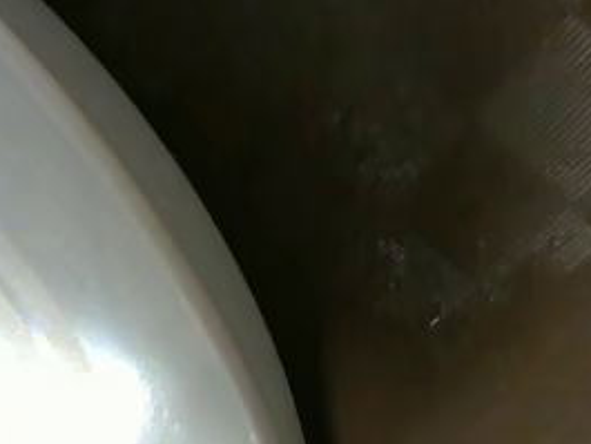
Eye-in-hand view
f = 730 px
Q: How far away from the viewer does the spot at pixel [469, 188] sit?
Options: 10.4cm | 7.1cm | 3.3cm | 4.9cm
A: 7.1cm
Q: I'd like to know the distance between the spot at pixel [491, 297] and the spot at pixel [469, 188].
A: 1.2cm
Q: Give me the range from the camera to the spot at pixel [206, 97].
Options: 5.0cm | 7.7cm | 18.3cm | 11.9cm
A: 7.7cm
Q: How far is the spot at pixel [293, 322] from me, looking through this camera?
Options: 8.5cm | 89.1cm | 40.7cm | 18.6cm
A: 8.5cm
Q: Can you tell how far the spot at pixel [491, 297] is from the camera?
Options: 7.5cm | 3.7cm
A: 7.5cm
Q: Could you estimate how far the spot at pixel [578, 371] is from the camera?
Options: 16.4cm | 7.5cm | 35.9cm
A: 7.5cm
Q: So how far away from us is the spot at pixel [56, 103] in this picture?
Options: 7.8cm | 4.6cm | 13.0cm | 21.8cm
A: 7.8cm
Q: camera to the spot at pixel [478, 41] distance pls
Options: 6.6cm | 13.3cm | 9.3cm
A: 6.6cm
